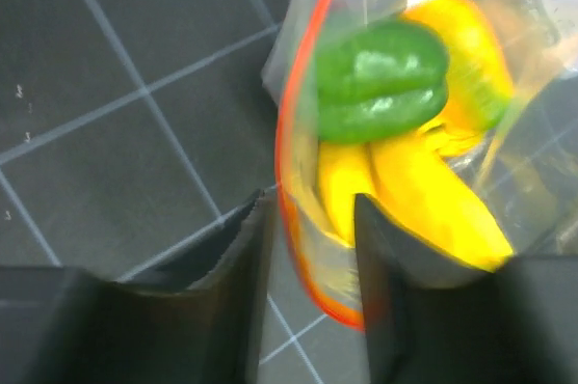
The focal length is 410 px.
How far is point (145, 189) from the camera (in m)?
0.29
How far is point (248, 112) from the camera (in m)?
0.32
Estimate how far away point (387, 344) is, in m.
0.07
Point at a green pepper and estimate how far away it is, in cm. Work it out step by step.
Position in the image: (382, 75)
Edges: (317, 84), (444, 77)
Size in pixels = √((444 - 317)² + (84 - 77)²) = 127 px
Physical size ≈ 7.3 cm
Distance from the camera = focal length × physical size / size in pixels = 410 × 7.3 / 127 = 23.6 cm
